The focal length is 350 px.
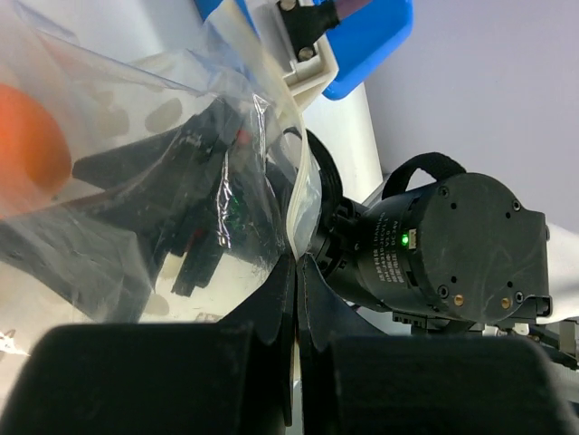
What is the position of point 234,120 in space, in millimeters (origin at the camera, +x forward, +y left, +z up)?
(146, 25, 40)

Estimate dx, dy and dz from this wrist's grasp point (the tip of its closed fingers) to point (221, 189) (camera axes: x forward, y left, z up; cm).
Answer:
(0.1, 3.2, 3.1)

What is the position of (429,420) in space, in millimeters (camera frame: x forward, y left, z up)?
(29, -11, -17)

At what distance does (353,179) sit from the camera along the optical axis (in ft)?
2.014

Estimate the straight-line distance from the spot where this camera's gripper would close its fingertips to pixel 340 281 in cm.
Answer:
4.8

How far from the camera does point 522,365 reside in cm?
3.1

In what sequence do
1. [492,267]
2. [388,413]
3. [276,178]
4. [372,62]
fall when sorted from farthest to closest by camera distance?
[372,62]
[276,178]
[492,267]
[388,413]

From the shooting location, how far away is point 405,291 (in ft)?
0.456

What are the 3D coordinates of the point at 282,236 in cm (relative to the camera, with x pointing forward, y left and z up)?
(14.5, 0.5, -0.8)

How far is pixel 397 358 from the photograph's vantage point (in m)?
0.032

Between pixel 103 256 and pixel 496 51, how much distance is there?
64.7 centimetres

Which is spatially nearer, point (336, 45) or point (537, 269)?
point (537, 269)

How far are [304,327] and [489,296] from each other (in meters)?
0.085

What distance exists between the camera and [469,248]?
12.7 centimetres

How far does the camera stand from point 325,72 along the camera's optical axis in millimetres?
150

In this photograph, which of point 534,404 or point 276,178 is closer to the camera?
point 534,404

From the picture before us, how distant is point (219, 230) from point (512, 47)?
2.013 ft

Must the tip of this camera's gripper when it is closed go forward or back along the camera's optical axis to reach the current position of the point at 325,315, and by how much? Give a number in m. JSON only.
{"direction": "back", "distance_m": 0.066}

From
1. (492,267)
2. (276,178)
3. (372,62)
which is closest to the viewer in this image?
(492,267)

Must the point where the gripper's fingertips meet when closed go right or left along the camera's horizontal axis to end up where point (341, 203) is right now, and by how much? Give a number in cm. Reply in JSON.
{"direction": "right", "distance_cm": 2.5}

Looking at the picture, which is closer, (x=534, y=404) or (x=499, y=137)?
(x=534, y=404)

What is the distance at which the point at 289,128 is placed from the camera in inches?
5.56

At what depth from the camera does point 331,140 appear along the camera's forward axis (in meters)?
0.556

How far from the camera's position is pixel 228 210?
0.152 metres

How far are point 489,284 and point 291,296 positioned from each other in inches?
3.01

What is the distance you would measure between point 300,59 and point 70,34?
0.209 meters

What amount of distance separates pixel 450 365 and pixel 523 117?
0.694 meters
